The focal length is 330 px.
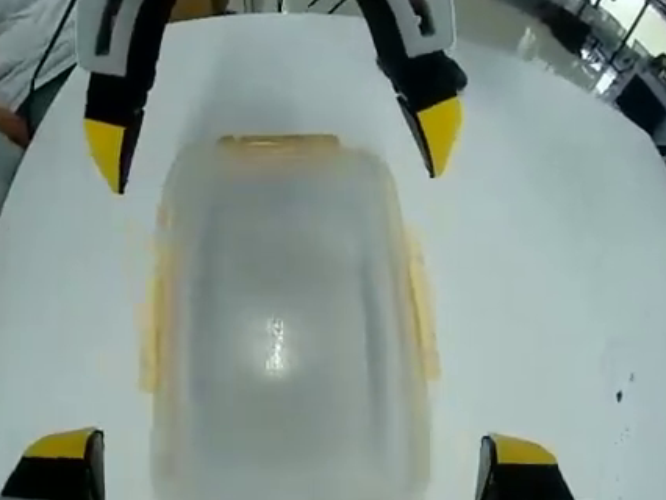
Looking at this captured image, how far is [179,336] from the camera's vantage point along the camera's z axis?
18.3cm

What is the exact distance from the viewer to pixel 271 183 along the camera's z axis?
23.9 centimetres

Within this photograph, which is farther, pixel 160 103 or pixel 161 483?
pixel 160 103

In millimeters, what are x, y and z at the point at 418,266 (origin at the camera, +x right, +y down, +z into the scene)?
(61, 11, 230)

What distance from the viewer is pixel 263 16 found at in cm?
35.7

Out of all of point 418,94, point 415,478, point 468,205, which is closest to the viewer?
point 418,94

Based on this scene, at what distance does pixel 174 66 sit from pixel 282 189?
8.46 inches

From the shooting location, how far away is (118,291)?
18.6 cm

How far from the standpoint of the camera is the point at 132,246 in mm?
202

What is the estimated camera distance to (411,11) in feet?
0.323

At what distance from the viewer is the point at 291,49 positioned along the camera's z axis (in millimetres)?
323

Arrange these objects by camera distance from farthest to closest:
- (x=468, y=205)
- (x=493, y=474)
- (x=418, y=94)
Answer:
1. (x=468, y=205)
2. (x=418, y=94)
3. (x=493, y=474)

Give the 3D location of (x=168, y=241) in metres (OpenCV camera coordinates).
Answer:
(-0.113, -0.007, 0.207)

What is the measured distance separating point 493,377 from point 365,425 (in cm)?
10.1

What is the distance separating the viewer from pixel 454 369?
0.665ft

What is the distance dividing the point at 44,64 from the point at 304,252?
27.27 inches

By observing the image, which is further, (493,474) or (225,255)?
(225,255)

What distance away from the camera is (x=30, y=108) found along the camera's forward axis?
1.255 feet

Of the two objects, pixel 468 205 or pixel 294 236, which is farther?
pixel 468 205

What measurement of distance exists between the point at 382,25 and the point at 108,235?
0.222 metres

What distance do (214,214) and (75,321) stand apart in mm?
128

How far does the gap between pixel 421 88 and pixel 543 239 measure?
0.219 m

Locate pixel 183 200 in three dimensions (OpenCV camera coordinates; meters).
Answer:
(-0.108, -0.038, 0.222)
